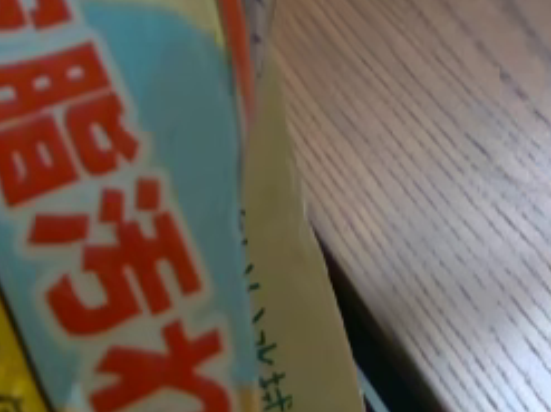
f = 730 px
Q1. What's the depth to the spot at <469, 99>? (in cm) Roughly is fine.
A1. 30 cm

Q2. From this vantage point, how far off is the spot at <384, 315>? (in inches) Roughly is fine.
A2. 13 in

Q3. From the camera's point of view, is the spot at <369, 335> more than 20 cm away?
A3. yep

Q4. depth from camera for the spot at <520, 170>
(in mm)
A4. 288 mm

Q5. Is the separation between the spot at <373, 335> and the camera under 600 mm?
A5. yep

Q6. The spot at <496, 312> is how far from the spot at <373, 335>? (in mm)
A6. 58 mm

